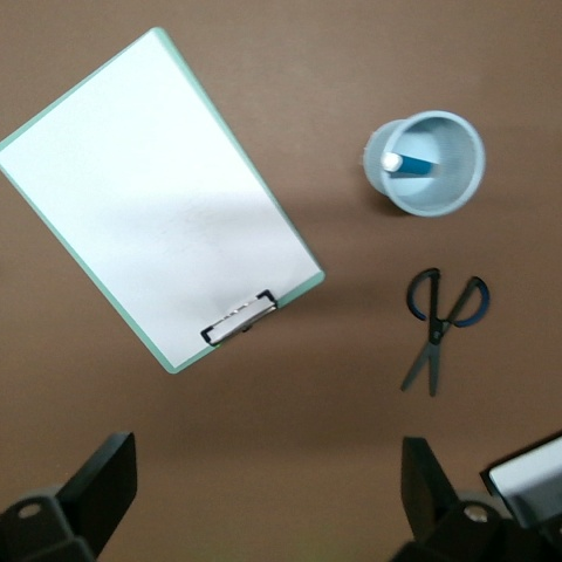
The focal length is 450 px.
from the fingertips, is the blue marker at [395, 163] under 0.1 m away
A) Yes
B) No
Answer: B
